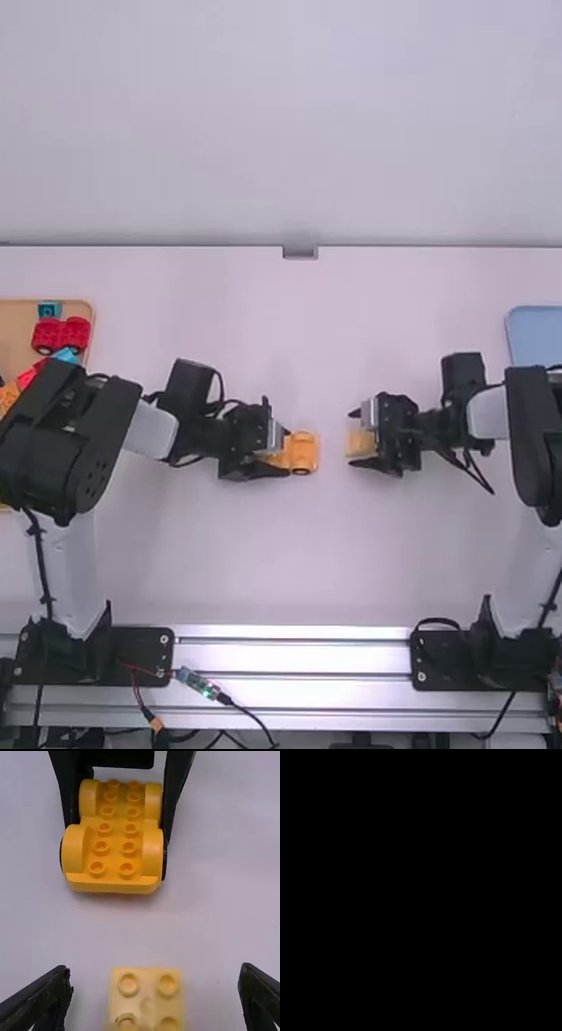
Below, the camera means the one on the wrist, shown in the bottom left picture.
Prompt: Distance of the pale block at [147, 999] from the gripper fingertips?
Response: My estimate: 0.009m.

